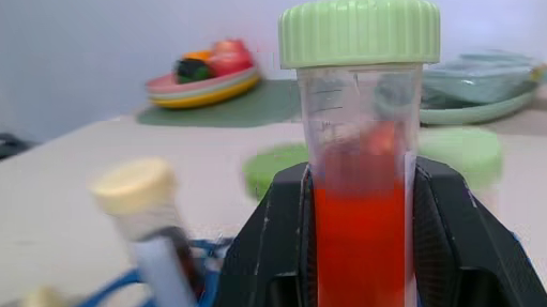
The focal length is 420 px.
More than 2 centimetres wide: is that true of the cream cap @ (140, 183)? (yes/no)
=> yes
